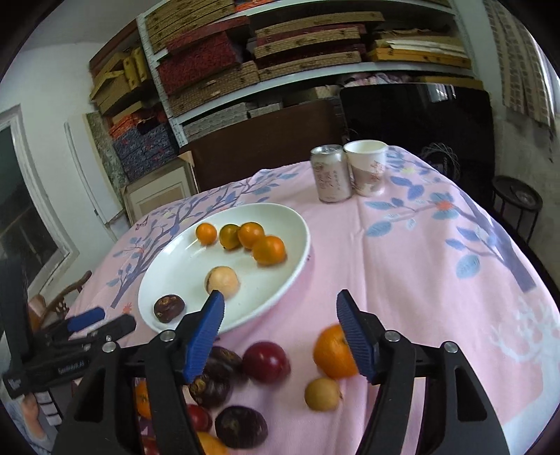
(1) check: width of the drink can near <331, 174> < 3 cm?
Solution: nope
(2) Do you think the paper cup near <365, 167> or the pale round fruit near <223, 281> is closer to the camera?
Solution: pale round fruit
(3) How far into the scene is the white plate near <168, 277>, counting from the camera (centimeters)? Number only.
Solution: 31.0
